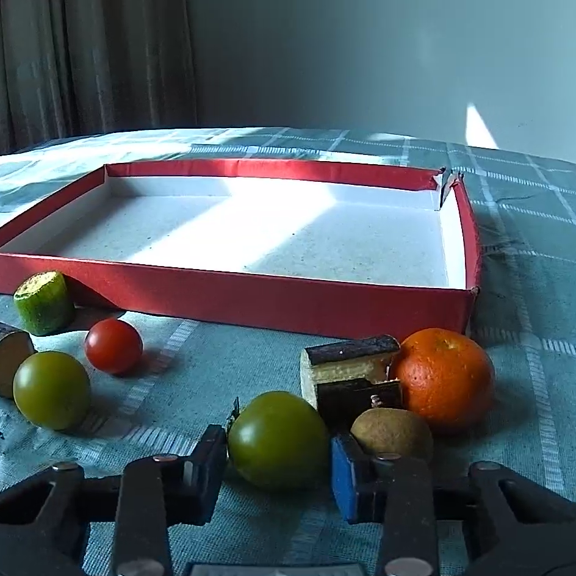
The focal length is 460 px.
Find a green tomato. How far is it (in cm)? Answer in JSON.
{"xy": [279, 440], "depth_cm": 13.7}
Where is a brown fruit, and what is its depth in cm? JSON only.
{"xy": [392, 435], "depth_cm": 13.8}
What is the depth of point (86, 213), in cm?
39.1
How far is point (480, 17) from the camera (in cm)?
80.8
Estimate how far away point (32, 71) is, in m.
0.834
